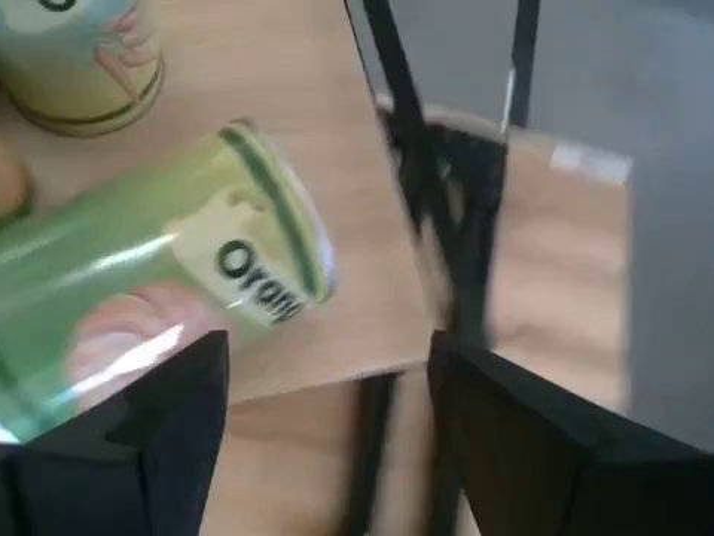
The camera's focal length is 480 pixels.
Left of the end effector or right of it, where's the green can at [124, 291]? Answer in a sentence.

The green can at [124, 291] is positioned to the gripper's left.

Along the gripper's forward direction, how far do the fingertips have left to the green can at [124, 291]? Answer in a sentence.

Looking down the gripper's axis, the fingertips are behind the green can at [124, 291] by 36 millimeters.

